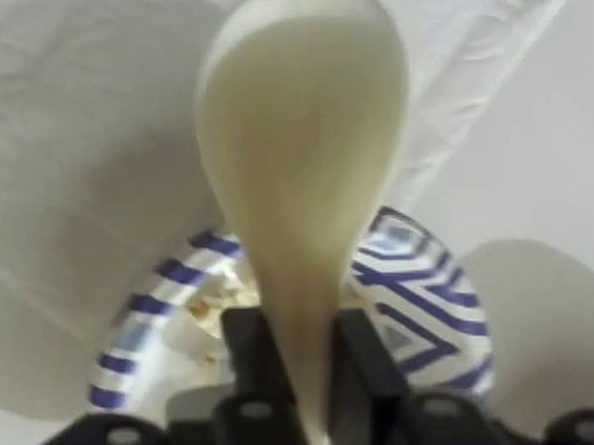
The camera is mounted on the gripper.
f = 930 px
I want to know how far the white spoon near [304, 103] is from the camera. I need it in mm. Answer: 158 mm
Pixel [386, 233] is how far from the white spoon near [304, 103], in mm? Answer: 148 mm
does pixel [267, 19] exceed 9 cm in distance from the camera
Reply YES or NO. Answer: YES
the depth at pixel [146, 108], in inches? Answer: 11.4 in
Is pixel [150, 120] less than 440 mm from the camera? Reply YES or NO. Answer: YES
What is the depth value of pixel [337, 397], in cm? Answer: 16.0 cm
